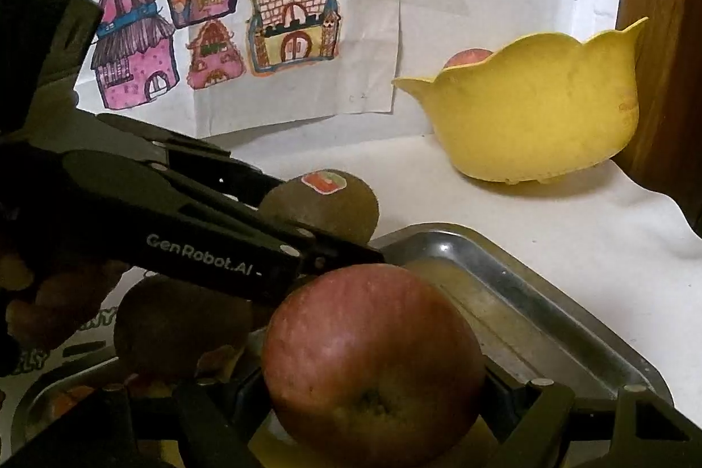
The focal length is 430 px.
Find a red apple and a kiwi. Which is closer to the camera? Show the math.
Red apple: pixel (374, 364), depth ≈ 10.1 cm
Kiwi: pixel (169, 324), depth ≈ 15.8 cm
Depths: 10.1 < 15.8
Closer: red apple
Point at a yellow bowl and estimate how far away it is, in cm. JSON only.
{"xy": [551, 105], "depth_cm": 24.3}
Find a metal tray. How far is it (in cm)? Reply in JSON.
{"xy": [538, 334], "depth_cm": 22.8}
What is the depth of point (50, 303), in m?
0.139
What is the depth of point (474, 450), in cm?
16.0
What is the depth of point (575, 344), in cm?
21.4
